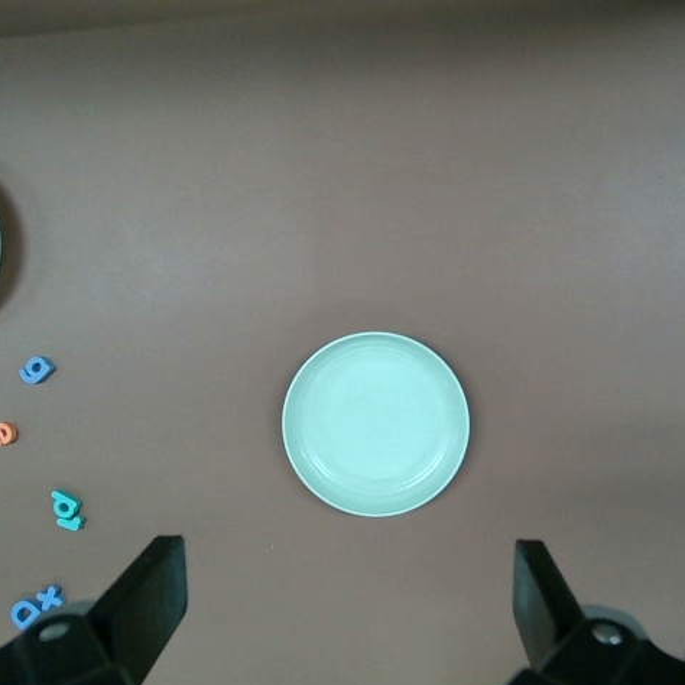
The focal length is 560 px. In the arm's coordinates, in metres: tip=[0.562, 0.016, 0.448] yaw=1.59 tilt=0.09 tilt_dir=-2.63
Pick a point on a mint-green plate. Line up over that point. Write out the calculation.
Mint-green plate: pixel (375, 411)
Where the gripper would land: (396, 388)
Offset right in the image ~ -0.023 m
Offset up in the image ~ -0.025 m
Image right, in the arm's axes = (cos(yaw), sin(yaw)) = (cos(1.59), sin(1.59)) = (-0.019, 1.000)
Image up, in the arm's axes = (-sin(yaw), cos(yaw)) = (-1.000, -0.019)
Move = offset right * image right + offset up * image up = -0.023 * (-0.019, 1.000) + (-0.025) * (-1.000, -0.019) = (0.025, -0.023) m
New position = tip + move = (0.562, 0.016) + (0.025, -0.023) = (0.587, -0.007) m
Length of the move = sqrt(0.025**2 + (-0.023)**2) = 0.034 m
Lined up before the move (within 0.02 m)? 0.034 >= 0.02, so no
